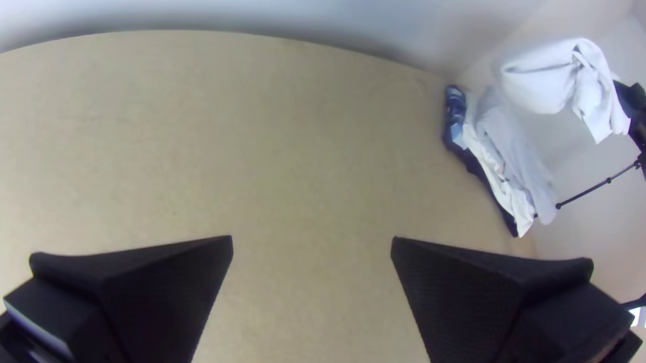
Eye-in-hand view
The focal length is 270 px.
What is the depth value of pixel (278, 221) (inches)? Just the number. 10.3
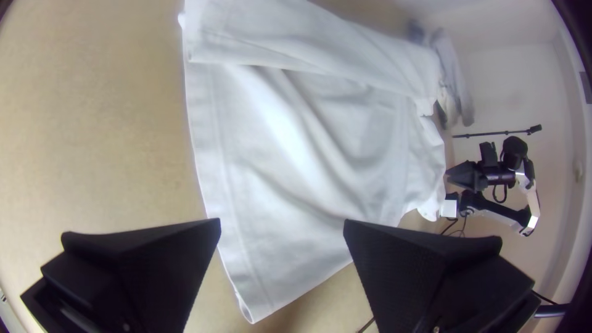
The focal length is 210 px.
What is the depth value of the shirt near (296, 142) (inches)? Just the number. 8.5
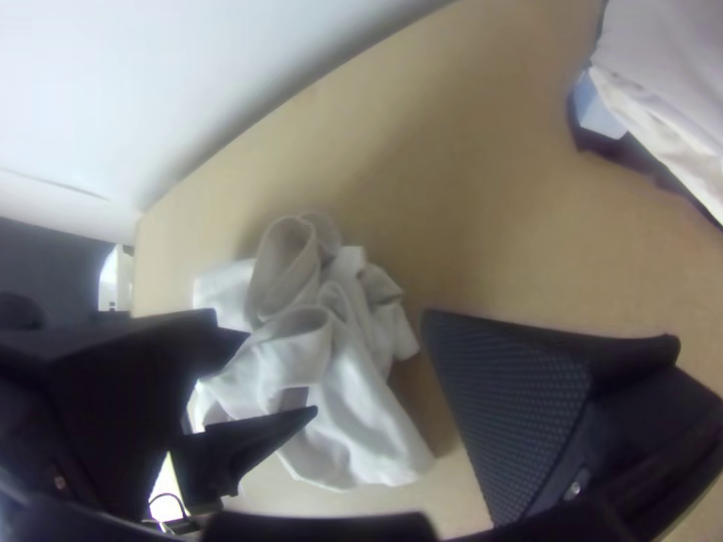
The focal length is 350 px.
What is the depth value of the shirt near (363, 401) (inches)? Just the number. 8.6
